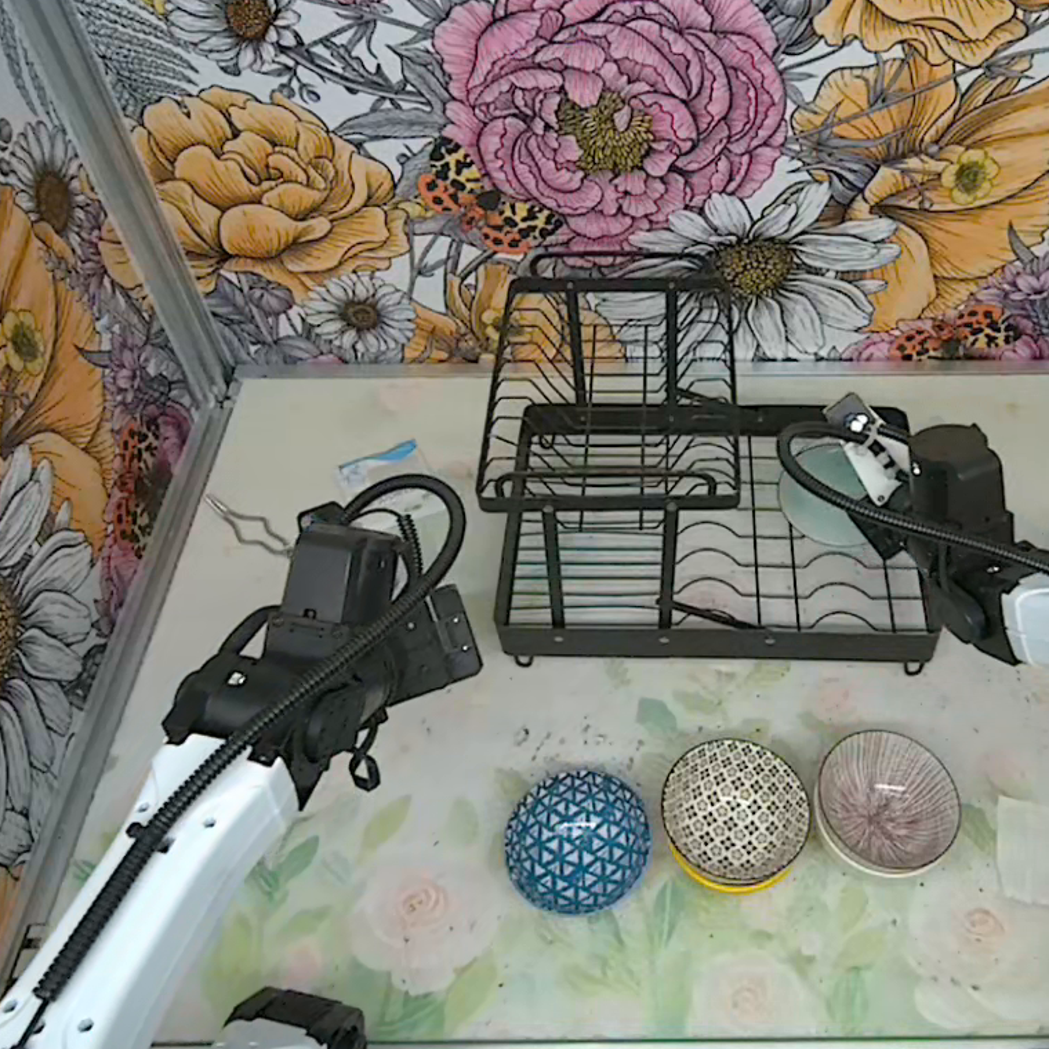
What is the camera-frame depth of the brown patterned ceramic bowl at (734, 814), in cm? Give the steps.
Real size ≈ 11.9 cm
Edges: (660, 814), (809, 814)
Size in pixels = 809 - 660 = 149 px
Focal length ≈ 1050 px
Depth = focal length · real size / size in pixels = 1050 · 11.9 / 149 = 83.9 cm
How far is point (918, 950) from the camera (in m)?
0.832
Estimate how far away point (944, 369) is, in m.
1.287
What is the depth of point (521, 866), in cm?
83.8
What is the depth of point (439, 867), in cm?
87.6
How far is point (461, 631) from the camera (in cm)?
74.9
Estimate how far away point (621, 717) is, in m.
0.963
